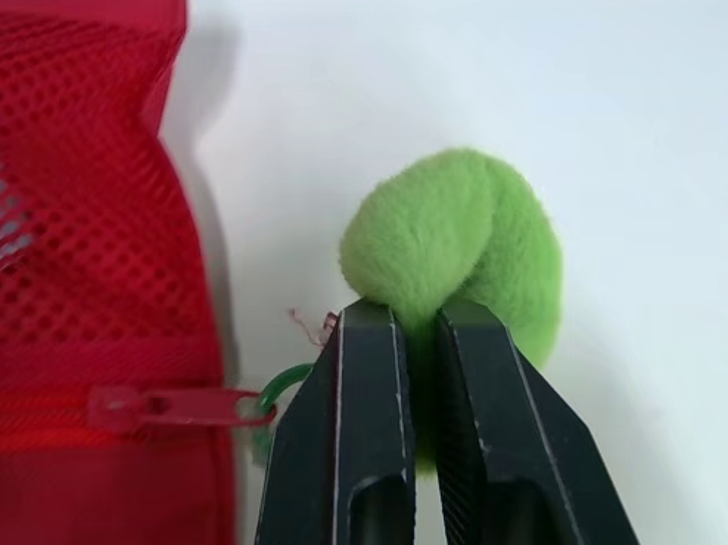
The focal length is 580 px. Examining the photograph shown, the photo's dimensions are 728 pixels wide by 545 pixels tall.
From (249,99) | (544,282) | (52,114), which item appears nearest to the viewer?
(544,282)

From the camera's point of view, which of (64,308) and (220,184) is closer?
(64,308)

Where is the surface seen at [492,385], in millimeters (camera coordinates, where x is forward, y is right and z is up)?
(69, 15, -13)

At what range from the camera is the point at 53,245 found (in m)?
0.141

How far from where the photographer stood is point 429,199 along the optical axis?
92 mm

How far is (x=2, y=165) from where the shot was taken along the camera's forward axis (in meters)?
0.146

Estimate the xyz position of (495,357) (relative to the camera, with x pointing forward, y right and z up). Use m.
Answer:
(0.073, 0.017, -0.011)

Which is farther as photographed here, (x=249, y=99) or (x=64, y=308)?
(x=249, y=99)

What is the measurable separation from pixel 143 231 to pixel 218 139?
6.6 centimetres

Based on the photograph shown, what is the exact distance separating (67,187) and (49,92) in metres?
0.035

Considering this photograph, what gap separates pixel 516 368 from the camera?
0.071 meters

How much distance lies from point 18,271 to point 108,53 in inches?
3.19

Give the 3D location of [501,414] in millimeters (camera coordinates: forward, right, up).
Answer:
(65, 16, -16)

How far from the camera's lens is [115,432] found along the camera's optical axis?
11.9cm

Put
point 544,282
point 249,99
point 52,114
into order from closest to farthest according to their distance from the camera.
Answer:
point 544,282, point 52,114, point 249,99

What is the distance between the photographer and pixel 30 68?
0.164 meters

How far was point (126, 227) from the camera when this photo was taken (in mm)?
151

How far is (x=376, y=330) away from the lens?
0.255 ft

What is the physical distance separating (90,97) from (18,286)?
65 mm

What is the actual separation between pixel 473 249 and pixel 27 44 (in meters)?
0.153

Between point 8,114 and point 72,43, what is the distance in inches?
1.32

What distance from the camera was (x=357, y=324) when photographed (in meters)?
0.079
